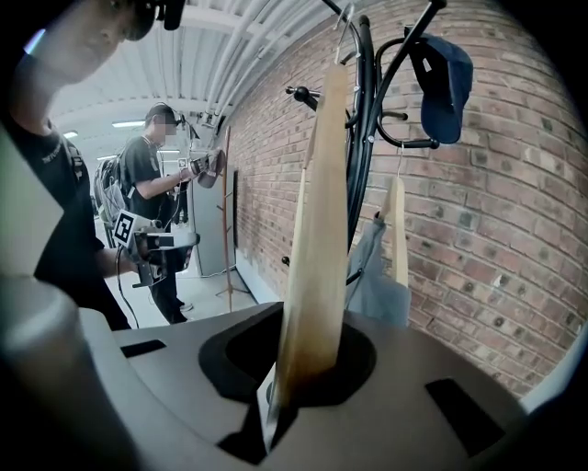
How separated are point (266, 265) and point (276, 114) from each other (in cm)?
124.6

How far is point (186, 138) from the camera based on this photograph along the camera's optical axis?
3.15m

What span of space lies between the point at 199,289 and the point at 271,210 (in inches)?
54.70

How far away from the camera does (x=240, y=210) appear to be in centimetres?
167.1

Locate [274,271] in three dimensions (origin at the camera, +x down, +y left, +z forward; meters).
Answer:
(0.322, 0.159, 1.131)

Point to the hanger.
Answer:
[322, 230]

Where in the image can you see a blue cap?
(442, 74)

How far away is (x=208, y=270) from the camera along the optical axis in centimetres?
170.8

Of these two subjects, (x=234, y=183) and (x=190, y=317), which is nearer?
(x=190, y=317)

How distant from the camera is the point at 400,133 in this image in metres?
0.33

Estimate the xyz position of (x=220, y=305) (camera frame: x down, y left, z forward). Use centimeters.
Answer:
(78.3, 78.0, 130.1)

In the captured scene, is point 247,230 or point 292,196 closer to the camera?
point 292,196

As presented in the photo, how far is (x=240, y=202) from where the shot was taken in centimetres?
165.3

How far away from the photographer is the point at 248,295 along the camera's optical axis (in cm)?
149.3

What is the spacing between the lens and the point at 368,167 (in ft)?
0.67

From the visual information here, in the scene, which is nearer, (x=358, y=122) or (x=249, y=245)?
(x=358, y=122)

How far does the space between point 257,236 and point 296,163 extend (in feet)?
2.62

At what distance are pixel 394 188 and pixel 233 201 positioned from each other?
199.5cm

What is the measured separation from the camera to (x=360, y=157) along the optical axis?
0.21m
